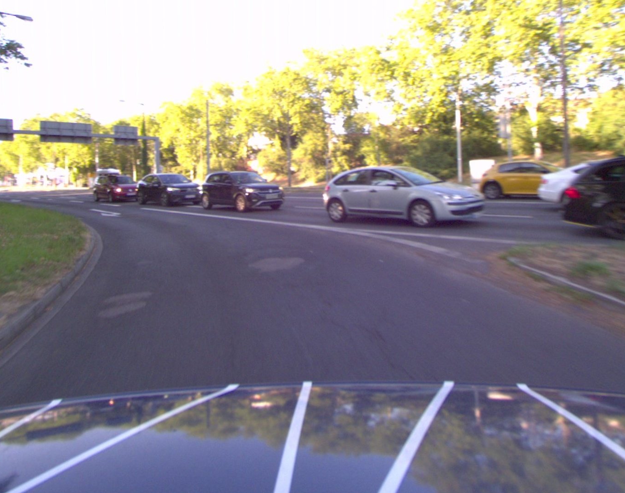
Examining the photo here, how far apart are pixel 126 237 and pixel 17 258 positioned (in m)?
4.81

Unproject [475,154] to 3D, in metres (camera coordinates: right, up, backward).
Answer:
(18.90, 10.82, -47.70)

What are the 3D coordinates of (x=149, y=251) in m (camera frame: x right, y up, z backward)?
(-3.51, -0.07, -9.08)

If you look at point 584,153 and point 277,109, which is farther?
point 277,109

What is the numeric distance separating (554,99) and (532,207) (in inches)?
1390

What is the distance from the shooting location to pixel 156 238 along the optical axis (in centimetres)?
1063

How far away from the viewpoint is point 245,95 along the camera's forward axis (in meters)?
72.8

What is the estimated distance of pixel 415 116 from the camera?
46997 mm

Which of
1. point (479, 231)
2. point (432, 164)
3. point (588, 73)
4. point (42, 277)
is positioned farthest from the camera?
point (432, 164)

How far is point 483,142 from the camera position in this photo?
48130 millimetres

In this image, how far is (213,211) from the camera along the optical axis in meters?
17.3

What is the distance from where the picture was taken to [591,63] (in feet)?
113

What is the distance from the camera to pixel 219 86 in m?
75.6

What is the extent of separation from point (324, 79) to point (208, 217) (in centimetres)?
4675

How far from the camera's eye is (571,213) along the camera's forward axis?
7.43 metres

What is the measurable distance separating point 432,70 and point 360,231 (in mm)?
38325

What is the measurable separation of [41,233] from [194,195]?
31.2 ft

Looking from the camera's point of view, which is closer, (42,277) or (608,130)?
(42,277)

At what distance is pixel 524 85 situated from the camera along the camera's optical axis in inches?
1673

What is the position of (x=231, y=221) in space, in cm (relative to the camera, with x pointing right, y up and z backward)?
(-260, 85, -1350)

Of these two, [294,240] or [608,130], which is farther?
[608,130]

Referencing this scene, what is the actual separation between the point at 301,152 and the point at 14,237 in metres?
51.3

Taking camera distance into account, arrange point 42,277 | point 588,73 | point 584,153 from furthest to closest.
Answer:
point 584,153
point 588,73
point 42,277
